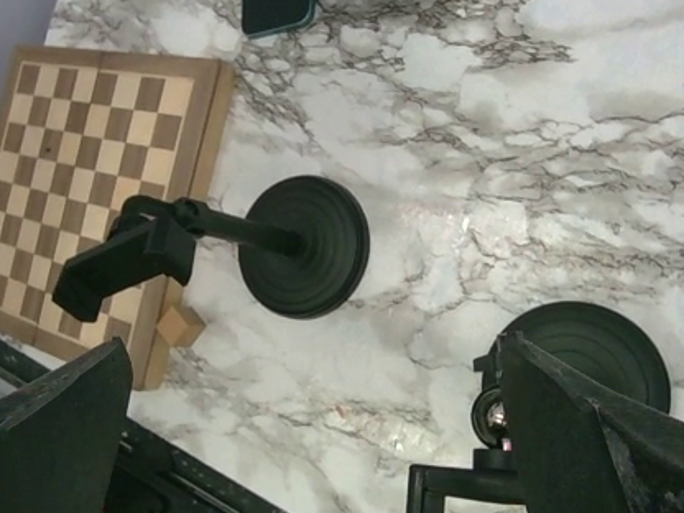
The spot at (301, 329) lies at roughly 20 inches from the camera.
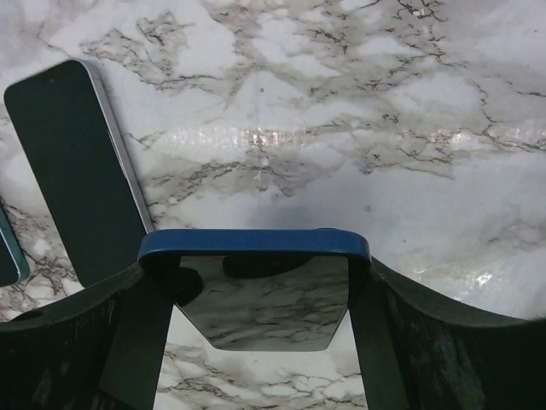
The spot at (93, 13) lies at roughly 8 inches from the camera.
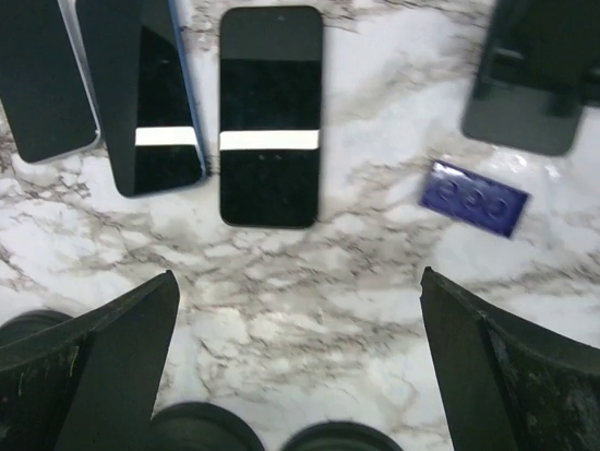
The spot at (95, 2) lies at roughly 12 inches from the camera.
